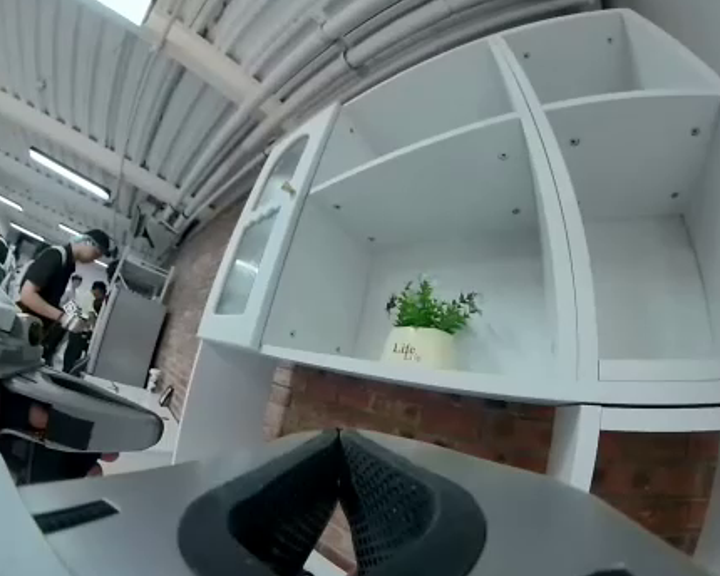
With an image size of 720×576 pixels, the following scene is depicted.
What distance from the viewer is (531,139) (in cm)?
24.1

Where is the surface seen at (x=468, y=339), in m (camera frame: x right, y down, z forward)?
(0.194, 0.089, 0.432)

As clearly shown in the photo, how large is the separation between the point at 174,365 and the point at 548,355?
6.977 feet

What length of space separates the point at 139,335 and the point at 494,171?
2.846 meters

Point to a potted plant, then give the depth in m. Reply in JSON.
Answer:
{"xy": [427, 324], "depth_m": 0.400}

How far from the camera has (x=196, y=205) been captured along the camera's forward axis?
7.465 ft

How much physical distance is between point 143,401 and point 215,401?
1419 millimetres

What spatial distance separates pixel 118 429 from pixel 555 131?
492mm

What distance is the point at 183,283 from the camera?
227.2cm

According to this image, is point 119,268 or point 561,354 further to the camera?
point 119,268

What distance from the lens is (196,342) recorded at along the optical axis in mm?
1413

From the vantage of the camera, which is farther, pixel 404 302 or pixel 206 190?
pixel 206 190

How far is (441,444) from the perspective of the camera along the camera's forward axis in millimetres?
432

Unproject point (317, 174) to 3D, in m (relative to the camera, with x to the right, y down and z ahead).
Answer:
(-0.089, -0.243, 0.517)

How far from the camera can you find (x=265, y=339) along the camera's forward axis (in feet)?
1.285

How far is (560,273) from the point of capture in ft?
0.591

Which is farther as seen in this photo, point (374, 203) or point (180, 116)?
point (180, 116)

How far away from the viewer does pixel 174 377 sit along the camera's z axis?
147.9 cm
